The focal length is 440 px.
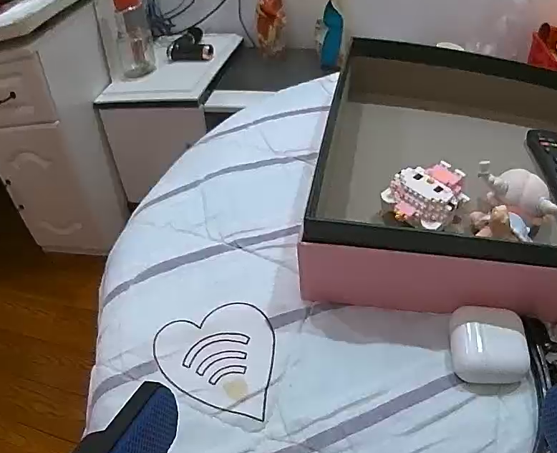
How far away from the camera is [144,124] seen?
106.1 centimetres

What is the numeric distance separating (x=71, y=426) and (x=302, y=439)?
0.95 metres

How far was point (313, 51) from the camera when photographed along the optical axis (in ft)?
3.94

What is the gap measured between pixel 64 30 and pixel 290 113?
785 mm

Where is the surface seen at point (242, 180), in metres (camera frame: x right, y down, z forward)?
(-0.026, -0.033, 0.312)

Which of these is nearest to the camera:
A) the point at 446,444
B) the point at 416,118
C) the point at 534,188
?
the point at 446,444

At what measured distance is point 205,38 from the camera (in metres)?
1.23

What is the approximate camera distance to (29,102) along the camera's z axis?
868 millimetres

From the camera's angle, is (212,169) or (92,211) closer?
(212,169)

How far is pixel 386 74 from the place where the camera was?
1.207 ft

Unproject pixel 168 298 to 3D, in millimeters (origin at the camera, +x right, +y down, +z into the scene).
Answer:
(-63, 39, 243)

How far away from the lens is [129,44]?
3.333ft

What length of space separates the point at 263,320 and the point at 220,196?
4.08 inches

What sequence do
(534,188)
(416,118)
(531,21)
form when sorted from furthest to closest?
1. (531,21)
2. (416,118)
3. (534,188)

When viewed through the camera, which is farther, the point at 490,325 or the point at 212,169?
the point at 212,169

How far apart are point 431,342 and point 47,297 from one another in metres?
1.24

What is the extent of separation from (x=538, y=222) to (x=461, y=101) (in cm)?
17.0

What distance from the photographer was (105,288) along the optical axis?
0.27m

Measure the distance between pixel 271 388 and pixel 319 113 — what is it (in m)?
0.25

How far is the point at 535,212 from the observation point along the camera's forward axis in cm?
23.3

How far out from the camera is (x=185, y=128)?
1051 millimetres

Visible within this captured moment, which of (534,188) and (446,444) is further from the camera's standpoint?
(534,188)

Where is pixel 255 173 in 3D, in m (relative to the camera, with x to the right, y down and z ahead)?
(-0.017, -0.038, 0.317)
